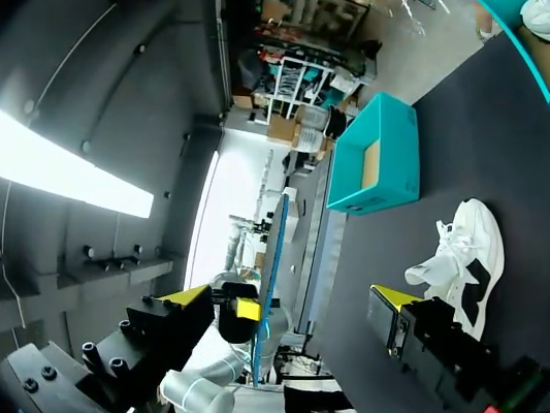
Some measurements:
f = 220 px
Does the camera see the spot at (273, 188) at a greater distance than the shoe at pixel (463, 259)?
yep
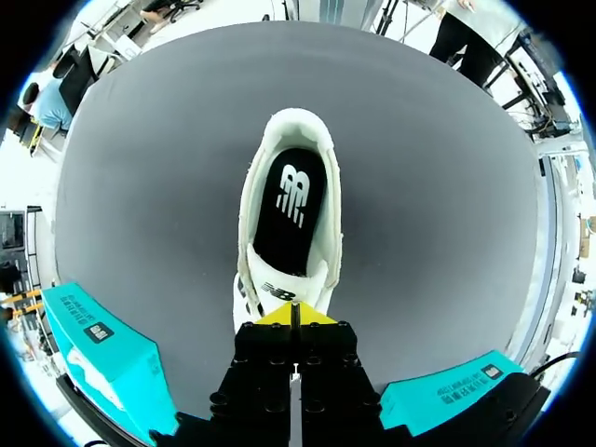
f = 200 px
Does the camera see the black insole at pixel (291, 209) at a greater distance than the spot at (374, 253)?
nope
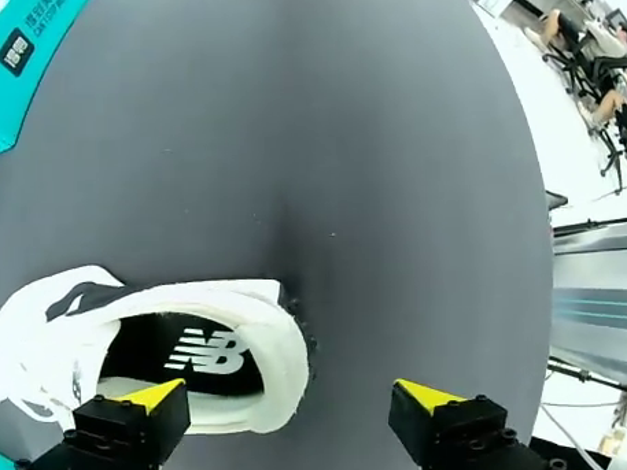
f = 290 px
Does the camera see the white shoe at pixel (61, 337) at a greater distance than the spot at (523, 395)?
nope
